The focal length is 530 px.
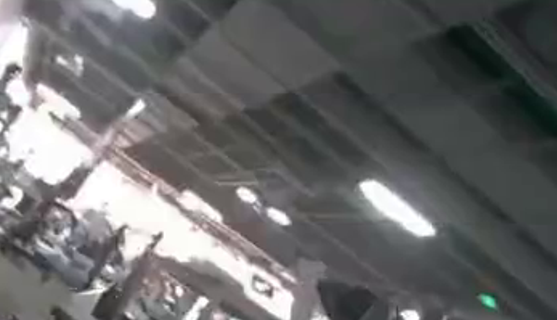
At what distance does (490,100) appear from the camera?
4771 millimetres

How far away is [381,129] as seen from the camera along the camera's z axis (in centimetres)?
613.5

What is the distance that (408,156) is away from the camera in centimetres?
618.5

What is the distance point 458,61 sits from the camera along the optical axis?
4727 mm

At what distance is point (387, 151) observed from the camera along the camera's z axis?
238.94 inches
